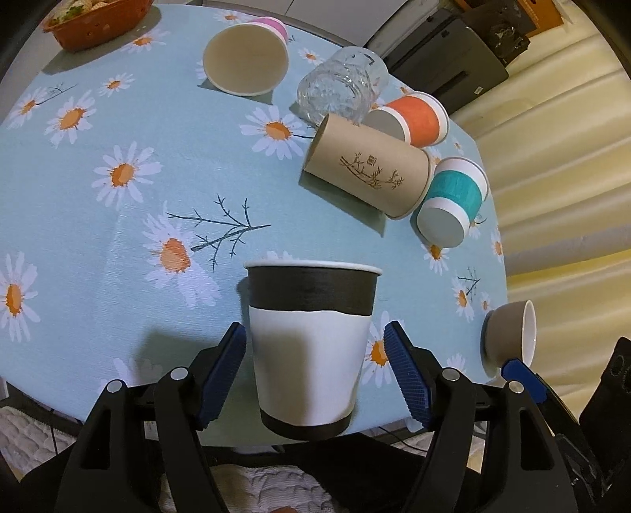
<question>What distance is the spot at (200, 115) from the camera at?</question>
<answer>Its depth is about 15.7 cm.</answer>
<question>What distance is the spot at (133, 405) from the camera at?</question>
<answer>Its depth is about 5.7 cm.</answer>
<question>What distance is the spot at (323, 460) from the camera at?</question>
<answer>Its depth is about 32.3 cm.</answer>
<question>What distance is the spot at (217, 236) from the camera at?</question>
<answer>Its depth is about 15.1 cm.</answer>
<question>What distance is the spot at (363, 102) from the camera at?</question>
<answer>Its depth is about 17.7 cm.</answer>
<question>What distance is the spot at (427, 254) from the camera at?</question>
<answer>Its depth is about 24.5 cm.</answer>
